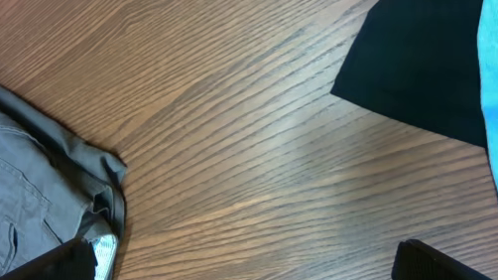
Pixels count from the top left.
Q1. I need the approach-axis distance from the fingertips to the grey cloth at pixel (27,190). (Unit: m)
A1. 0.229 metres.

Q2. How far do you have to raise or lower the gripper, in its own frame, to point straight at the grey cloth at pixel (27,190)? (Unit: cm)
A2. The gripper should go 13.2 centimetres down.

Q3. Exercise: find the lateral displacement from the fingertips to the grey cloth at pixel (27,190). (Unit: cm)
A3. Just about 24.6 centimetres left.

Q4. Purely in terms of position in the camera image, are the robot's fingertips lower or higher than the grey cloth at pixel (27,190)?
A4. In the camera image, the robot's fingertips appear lower than the grey cloth at pixel (27,190).

